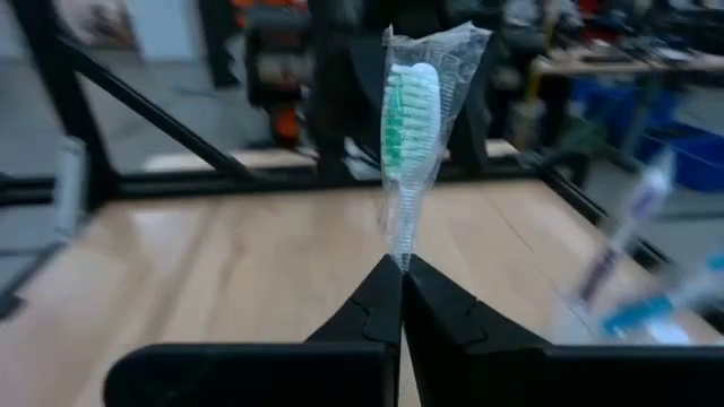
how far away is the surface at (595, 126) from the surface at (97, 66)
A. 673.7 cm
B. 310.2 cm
B
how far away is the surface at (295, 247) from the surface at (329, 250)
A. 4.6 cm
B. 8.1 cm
A
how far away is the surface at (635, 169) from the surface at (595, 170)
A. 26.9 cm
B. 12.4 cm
A
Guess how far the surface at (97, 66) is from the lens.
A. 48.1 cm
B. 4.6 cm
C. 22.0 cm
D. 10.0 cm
A
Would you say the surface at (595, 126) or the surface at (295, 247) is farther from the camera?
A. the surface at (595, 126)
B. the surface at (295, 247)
A
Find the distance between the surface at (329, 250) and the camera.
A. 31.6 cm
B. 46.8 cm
B
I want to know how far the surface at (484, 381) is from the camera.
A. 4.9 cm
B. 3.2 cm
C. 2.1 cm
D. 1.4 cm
A
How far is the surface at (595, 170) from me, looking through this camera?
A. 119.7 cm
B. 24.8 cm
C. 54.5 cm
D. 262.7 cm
D
